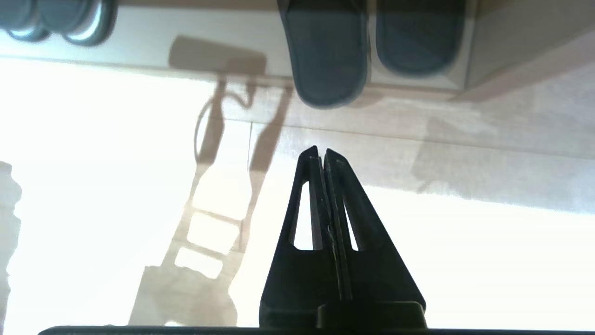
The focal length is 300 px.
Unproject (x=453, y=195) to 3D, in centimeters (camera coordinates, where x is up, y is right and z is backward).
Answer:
(-3.3, 19.8, -38.1)

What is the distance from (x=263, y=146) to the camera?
42.9 cm

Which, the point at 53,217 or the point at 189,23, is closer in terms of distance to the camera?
the point at 189,23

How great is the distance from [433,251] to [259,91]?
320 mm

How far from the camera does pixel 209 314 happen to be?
472 millimetres

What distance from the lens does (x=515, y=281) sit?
37.5 cm

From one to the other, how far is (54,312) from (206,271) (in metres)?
0.320

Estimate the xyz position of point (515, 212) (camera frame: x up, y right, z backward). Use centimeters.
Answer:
(-5.4, 26.9, -36.7)

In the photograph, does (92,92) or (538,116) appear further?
(92,92)

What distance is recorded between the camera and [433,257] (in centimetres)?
39.4

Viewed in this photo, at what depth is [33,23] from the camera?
15.15 inches

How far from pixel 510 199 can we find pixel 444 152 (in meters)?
0.098

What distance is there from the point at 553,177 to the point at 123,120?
1.980 ft

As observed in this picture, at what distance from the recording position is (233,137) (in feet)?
1.436

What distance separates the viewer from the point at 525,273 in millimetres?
371

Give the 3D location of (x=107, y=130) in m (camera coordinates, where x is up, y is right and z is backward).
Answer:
(0.063, -0.310, -0.482)

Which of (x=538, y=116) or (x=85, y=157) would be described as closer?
(x=538, y=116)

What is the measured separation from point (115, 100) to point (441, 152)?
491mm

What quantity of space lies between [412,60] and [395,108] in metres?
0.085

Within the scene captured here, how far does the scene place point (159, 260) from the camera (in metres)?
0.483

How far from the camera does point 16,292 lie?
0.551 m
